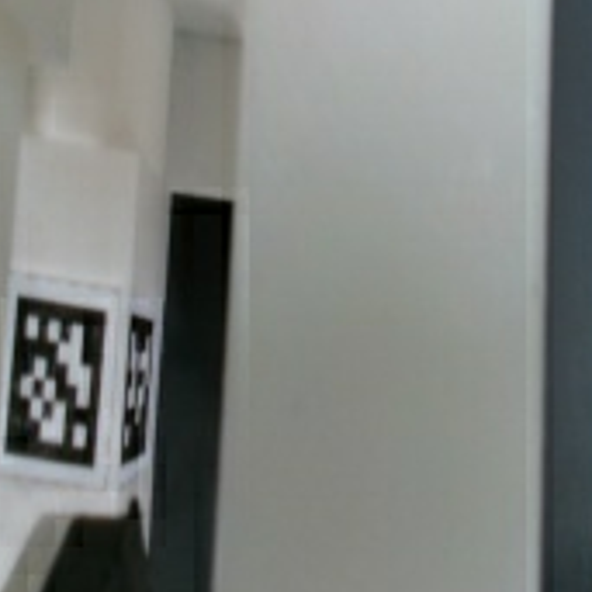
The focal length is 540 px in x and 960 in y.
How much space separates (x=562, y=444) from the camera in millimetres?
164

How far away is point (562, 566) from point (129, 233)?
0.141 meters

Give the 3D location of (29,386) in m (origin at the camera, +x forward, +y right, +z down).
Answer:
(0.136, -0.063, 0.012)

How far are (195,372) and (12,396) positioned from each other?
5.3cm

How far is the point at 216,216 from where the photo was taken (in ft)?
0.550

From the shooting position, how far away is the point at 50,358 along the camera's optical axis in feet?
0.443

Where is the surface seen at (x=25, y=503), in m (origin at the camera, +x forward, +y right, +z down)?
(0.139, -0.065, 0.028)

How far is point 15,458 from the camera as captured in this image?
13.8 centimetres

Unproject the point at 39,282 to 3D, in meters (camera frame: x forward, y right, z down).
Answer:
(0.133, -0.060, -0.002)

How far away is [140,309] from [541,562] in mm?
129

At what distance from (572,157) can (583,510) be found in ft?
0.206

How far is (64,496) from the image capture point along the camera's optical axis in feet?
0.455

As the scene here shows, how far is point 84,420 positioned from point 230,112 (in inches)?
2.38

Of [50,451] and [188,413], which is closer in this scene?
[50,451]

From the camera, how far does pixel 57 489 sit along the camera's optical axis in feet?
0.454

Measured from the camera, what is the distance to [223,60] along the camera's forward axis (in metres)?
0.157

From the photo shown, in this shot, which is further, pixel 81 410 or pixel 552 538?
pixel 552 538

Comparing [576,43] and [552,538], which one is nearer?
[576,43]

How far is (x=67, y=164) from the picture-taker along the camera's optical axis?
0.131m

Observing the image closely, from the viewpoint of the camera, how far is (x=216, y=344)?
174 mm

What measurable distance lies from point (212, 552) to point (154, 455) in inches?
1.04
